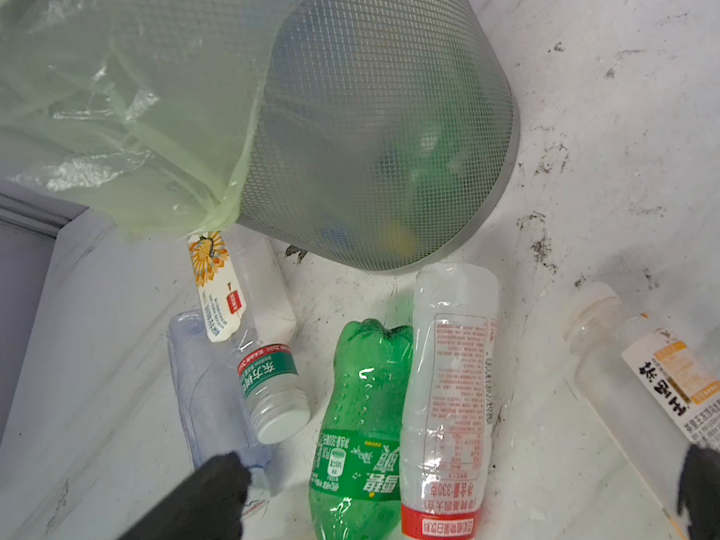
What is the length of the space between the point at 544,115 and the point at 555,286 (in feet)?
0.44

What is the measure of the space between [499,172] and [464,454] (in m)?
0.19

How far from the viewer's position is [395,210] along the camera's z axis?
30.8 centimetres

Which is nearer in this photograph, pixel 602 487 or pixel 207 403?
pixel 602 487

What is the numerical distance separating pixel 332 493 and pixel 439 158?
0.664ft

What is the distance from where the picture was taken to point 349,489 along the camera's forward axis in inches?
11.83

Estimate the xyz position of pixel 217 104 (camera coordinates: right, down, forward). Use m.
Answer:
(-0.055, -0.063, 0.198)

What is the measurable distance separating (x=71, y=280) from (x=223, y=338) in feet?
1.59

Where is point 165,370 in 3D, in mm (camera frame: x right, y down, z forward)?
(-194, 93, 562)

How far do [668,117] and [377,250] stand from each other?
0.22 m

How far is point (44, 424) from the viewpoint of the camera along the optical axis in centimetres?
68.8

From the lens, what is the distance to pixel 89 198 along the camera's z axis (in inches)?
8.95

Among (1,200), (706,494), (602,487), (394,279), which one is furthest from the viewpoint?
(1,200)

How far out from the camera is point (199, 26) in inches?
6.78

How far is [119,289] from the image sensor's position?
69.0 cm

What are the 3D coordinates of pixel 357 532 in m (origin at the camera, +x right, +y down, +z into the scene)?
(0.003, 0.144, 0.305)

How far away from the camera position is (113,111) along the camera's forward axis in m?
0.18

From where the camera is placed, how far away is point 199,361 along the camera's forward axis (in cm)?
43.8

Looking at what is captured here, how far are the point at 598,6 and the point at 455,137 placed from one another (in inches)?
7.14

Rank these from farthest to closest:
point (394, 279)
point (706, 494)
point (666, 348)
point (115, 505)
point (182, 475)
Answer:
point (115, 505)
point (182, 475)
point (394, 279)
point (666, 348)
point (706, 494)

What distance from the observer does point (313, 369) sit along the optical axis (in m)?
0.43

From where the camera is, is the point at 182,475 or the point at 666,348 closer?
the point at 666,348

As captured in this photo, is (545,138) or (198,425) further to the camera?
(198,425)
